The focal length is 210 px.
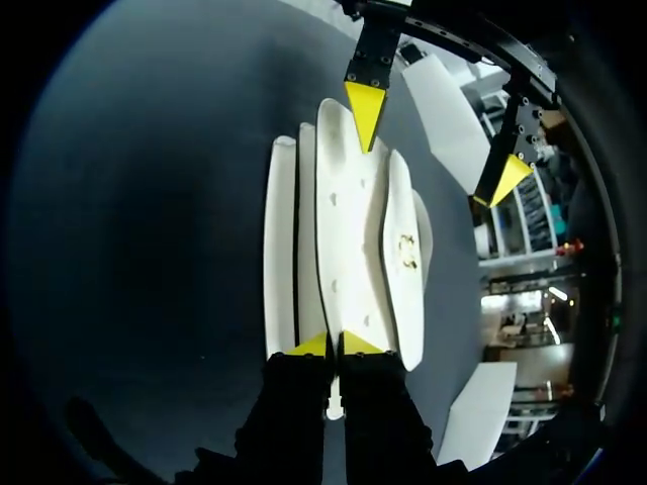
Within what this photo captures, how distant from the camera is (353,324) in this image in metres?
0.120

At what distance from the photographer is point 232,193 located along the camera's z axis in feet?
0.430

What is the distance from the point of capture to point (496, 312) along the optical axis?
2758mm

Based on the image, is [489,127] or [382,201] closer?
[382,201]

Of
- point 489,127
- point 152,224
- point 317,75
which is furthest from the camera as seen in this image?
point 489,127

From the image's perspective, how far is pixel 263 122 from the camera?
0.153 metres

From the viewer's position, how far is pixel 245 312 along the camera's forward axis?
0.126 m

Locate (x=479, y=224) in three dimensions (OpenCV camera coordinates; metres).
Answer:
(1.811, -0.325, 2.216)

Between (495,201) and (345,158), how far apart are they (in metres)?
0.104

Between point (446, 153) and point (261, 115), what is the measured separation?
1.451ft

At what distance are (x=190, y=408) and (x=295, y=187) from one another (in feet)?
0.582

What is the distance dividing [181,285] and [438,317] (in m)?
0.344

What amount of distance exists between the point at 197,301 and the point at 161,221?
0.176 feet

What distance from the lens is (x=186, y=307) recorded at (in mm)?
102

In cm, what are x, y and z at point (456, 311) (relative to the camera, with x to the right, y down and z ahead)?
(25.0, 12.5, 37.6)

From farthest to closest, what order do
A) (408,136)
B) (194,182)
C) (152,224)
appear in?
(408,136)
(194,182)
(152,224)

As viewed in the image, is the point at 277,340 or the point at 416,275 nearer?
the point at 277,340

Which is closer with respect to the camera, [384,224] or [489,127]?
[384,224]

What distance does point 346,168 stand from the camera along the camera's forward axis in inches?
5.34

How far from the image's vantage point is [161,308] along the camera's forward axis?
90 mm

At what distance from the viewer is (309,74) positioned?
0.203 meters

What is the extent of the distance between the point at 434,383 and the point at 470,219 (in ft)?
1.700

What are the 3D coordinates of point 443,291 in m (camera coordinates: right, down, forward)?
(0.190, 0.071, 0.334)
